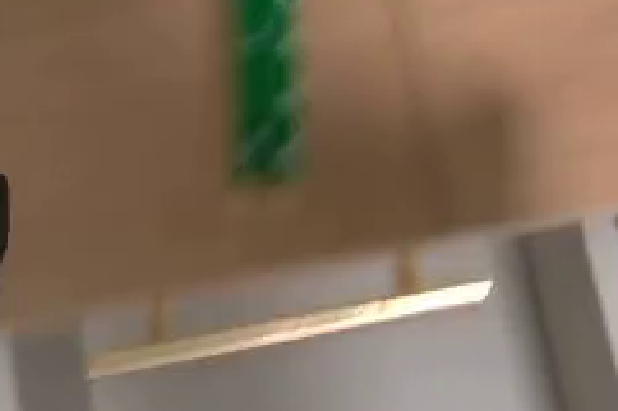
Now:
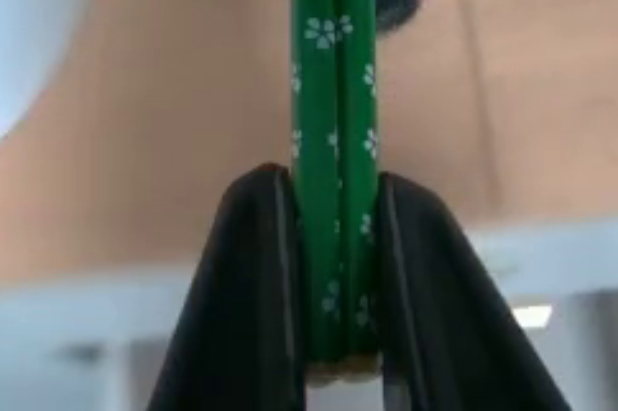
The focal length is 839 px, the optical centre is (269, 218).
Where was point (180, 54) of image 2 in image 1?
[9, 32]
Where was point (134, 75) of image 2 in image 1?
out of view
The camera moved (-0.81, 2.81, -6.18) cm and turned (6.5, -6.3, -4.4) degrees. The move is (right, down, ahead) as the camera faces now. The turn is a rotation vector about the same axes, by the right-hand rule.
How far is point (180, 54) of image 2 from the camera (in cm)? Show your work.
Same point in image 1: (9, 32)
Lens distortion: small
With the camera's turn undone = (9, 32) rotated by (-6.5, 6.3, 4.4) degrees = (122, 118)
Shift in y = 118 − 54 = 64 px
Pixels from centre = 118 − 218 = -100 px
Depth = (focal length × move down − pixels from centre × move ahead) / shift = (839 × 2.81 − (-100) × (-6.18)) / 64 = (2357.59 − 618) / 64 = 1739.59 / 64 = 27.2 cm
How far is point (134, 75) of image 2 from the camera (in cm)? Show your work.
Same point in image 1: out of view, so can't triangulate
Depth ≈ 27.2 cm
